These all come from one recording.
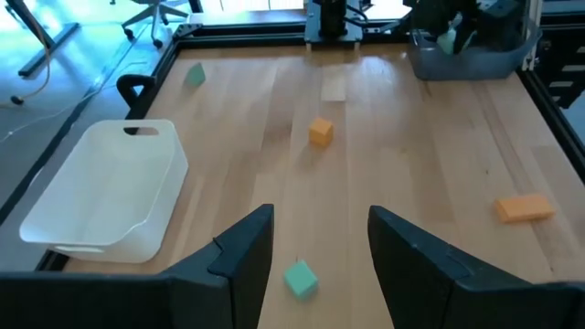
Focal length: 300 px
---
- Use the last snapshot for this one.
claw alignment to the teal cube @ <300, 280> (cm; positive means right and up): [-0.5, -18.3]
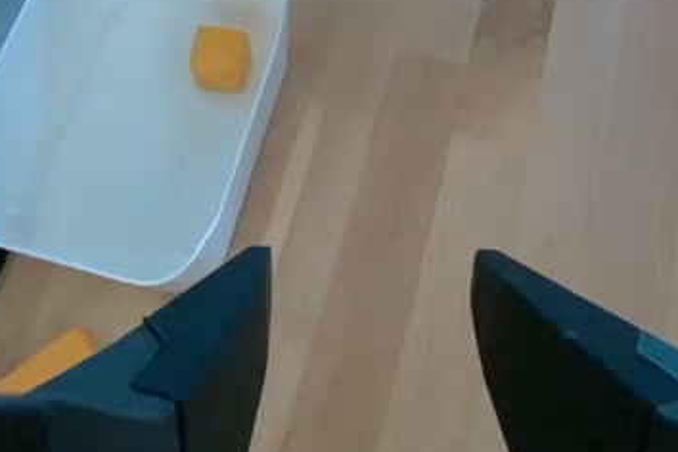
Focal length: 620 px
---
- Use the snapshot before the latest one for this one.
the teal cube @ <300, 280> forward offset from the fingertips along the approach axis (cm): 18.0
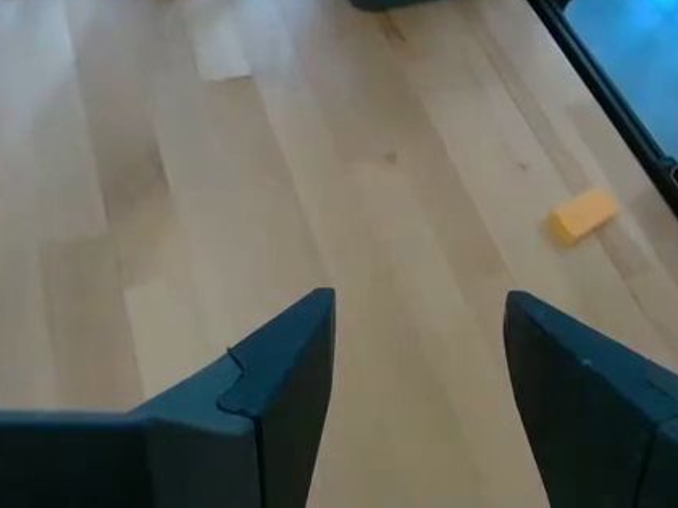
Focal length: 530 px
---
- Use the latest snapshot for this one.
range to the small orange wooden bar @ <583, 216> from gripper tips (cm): 38.2
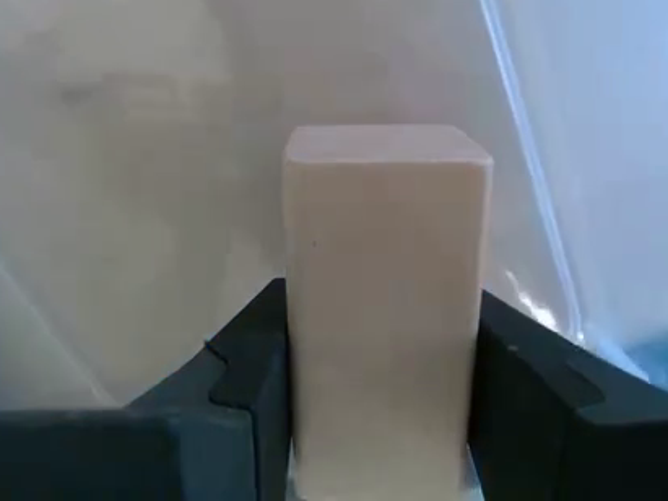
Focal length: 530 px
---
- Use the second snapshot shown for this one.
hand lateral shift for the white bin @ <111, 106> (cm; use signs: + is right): -14.9
